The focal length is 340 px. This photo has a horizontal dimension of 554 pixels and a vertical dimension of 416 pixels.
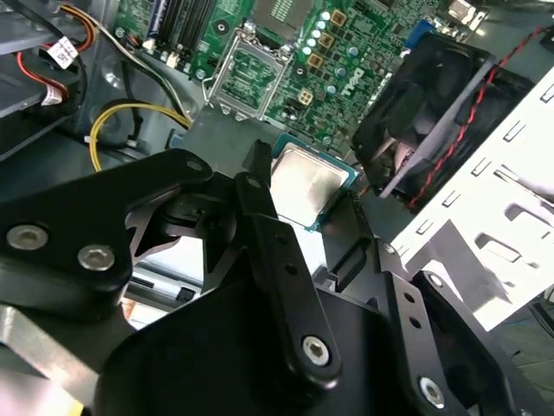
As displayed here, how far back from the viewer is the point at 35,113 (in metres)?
0.265

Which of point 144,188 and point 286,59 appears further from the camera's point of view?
point 286,59

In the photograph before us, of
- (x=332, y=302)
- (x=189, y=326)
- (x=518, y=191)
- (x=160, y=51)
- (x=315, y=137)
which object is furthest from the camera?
(x=518, y=191)

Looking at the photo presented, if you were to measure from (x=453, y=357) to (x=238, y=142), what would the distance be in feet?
0.690

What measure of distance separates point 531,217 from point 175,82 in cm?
40.6

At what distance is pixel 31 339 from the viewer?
6.0 centimetres

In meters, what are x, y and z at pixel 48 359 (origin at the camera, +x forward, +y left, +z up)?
(0.060, 0.041, -0.027)

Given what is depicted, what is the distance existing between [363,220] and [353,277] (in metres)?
0.025

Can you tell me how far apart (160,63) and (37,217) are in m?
0.275

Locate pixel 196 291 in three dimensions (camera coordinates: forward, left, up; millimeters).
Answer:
(237, 56, -59)

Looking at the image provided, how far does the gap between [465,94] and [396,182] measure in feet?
0.184

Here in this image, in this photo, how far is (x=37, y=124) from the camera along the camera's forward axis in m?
0.273

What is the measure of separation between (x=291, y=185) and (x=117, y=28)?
0.783ft

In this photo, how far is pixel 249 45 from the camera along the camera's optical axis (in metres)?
0.285

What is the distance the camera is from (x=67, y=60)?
226 mm

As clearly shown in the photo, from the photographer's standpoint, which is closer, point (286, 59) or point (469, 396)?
point (469, 396)

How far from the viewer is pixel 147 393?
5.1 cm

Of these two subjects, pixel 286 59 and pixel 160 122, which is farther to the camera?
pixel 160 122

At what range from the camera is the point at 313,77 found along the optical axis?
302 millimetres

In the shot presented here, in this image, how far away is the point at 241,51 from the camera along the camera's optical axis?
29.1cm

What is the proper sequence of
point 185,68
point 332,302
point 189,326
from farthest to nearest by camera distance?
point 185,68 > point 332,302 > point 189,326

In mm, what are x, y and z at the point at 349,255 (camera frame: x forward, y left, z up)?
(128, -27, -18)

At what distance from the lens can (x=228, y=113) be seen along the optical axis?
297mm
